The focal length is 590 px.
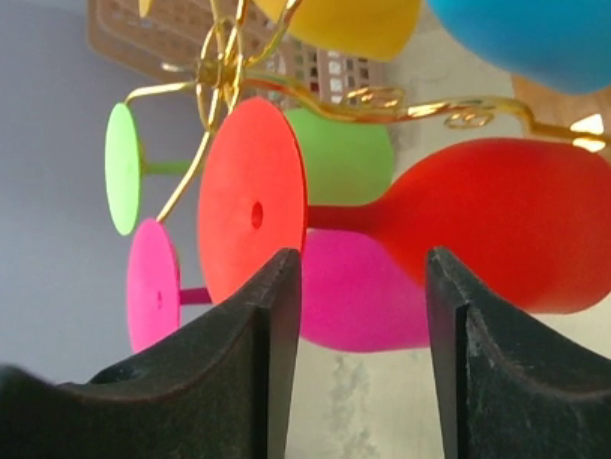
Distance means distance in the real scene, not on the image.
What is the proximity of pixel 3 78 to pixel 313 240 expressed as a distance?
2.340 ft

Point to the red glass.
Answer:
[536,222]

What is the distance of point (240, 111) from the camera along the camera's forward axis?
20.3cm

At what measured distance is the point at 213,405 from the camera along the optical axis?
0.07 m

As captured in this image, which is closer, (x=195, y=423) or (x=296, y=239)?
(x=195, y=423)

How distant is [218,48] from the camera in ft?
0.94

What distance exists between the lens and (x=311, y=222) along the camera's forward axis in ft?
0.68

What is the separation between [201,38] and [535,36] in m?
0.61

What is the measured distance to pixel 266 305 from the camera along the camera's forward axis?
10.5 cm

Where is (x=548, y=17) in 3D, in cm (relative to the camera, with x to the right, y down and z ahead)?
(9.5, -8.3, 21.7)

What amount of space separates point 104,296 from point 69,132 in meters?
0.24

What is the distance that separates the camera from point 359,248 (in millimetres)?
312

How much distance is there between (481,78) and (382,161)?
0.22 metres

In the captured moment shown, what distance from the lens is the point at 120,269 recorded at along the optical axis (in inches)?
35.11

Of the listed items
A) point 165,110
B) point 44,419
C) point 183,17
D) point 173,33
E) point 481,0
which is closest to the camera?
point 44,419

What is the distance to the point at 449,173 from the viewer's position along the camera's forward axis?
22.6 centimetres

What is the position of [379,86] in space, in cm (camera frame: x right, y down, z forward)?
(8.7, -17.0, 68.6)
